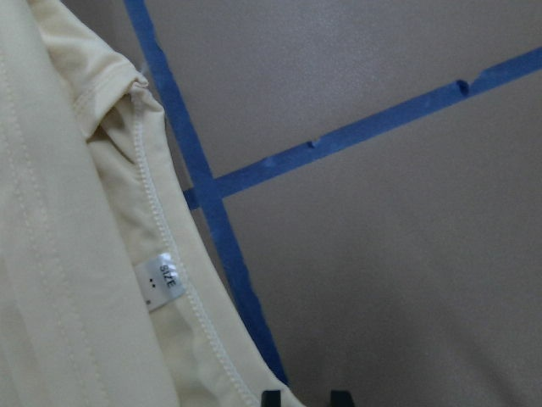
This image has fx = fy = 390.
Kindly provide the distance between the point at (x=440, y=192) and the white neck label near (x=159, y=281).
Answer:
about 12.9cm
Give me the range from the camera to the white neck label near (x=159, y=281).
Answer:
about 17.1cm
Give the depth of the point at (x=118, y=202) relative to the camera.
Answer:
about 18.3cm
